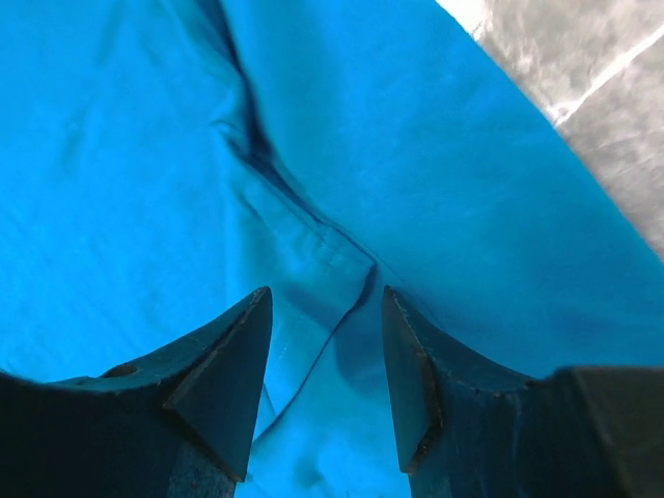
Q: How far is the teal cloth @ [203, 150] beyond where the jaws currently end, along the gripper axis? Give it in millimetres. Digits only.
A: 49
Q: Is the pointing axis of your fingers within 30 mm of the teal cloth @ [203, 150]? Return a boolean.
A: false
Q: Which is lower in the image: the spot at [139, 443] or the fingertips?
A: the spot at [139, 443]
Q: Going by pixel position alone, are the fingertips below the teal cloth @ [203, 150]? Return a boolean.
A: true
